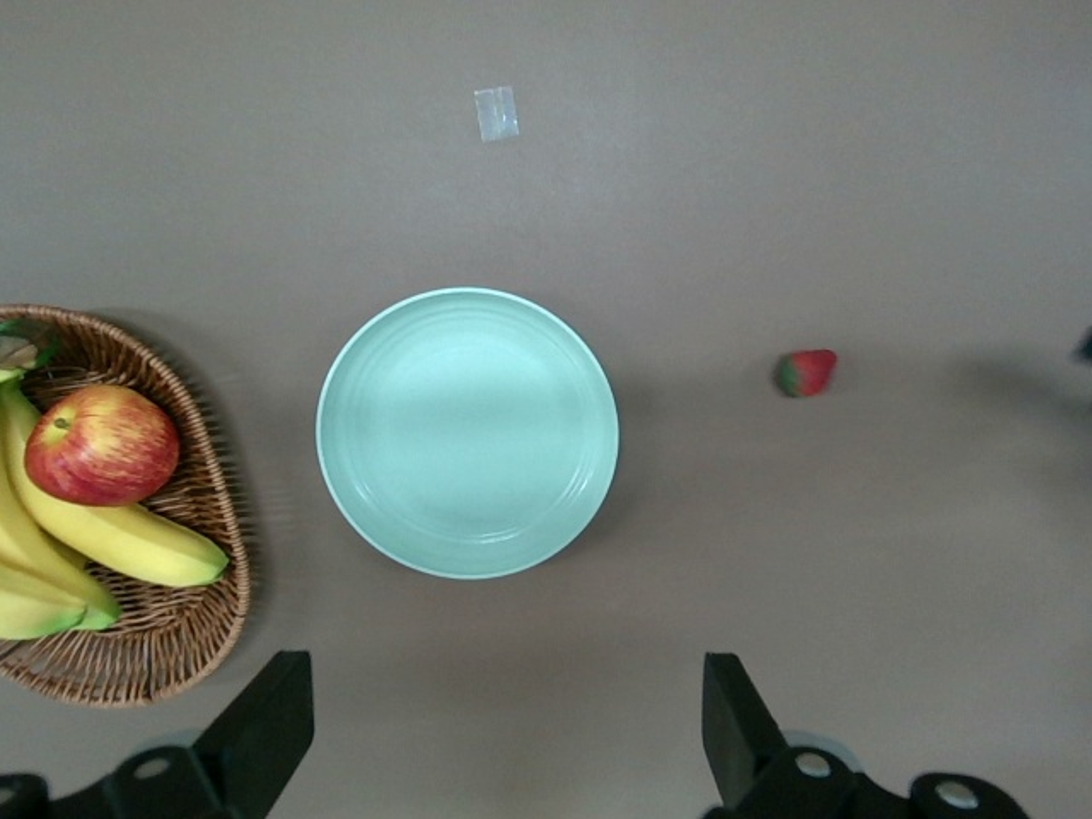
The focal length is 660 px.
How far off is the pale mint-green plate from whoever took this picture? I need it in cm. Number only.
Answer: 45.2
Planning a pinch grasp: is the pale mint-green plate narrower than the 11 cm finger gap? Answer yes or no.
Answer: no
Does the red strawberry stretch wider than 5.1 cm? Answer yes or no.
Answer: no
